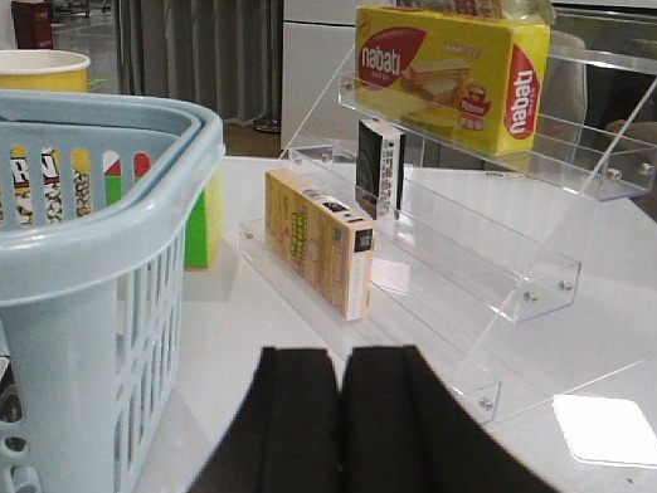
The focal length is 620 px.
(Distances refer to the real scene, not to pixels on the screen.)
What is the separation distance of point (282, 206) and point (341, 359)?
164 millimetres

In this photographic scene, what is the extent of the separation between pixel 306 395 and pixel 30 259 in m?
0.128

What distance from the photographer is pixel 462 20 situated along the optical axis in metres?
0.451

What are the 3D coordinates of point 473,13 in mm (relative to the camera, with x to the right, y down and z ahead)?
(118, -190, 502)

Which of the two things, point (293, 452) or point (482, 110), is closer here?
point (293, 452)

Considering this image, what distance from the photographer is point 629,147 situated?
1.238 ft

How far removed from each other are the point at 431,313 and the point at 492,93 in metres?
0.191

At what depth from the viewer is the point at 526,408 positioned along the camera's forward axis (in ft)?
1.396

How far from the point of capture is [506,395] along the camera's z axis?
1.436 feet

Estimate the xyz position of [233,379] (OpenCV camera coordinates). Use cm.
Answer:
(-6.7, 9.3, 43.9)

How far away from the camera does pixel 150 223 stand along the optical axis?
0.727ft

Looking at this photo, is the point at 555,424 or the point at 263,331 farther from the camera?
the point at 263,331

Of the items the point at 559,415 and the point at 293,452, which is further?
the point at 559,415

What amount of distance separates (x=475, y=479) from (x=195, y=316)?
45.1cm

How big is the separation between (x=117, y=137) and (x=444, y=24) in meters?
0.255

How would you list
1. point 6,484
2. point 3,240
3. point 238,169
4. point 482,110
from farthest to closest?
point 238,169 > point 482,110 > point 6,484 > point 3,240

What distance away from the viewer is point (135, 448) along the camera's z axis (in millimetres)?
318

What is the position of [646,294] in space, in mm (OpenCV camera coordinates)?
(263, 40, 520)

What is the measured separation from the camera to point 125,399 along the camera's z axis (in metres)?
0.284

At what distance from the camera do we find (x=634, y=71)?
40.2cm

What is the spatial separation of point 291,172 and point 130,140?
8.46 inches

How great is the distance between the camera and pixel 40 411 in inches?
9.30

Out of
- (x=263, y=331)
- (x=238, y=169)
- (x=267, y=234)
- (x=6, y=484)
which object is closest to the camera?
(x=6, y=484)
